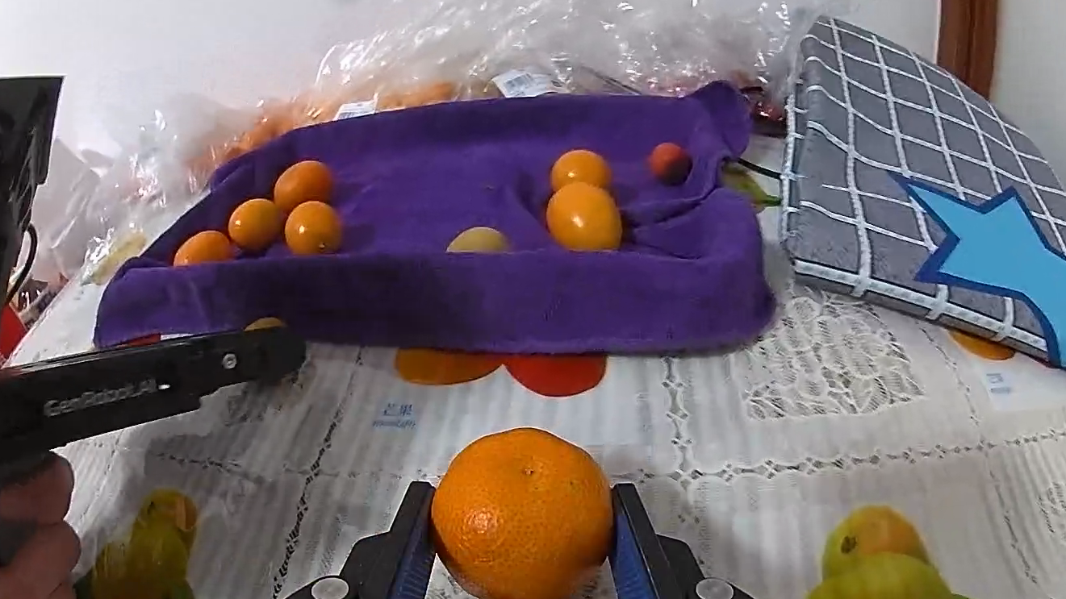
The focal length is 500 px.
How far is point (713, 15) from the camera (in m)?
0.268
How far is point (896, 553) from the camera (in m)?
0.109
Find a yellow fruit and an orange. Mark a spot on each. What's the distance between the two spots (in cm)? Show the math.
Yellow fruit: pixel (873, 528), depth ≈ 11.6 cm
Orange: pixel (523, 517), depth ≈ 9.6 cm
Gap in the image plane ≈ 10.7 cm
Depth gap = 11.6 − 9.6 = 2.0 cm
Total distance = √(gap in the image plane² + depth gap²) = √(10.7² + 2.0²) = 10.9 cm
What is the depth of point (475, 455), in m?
0.108
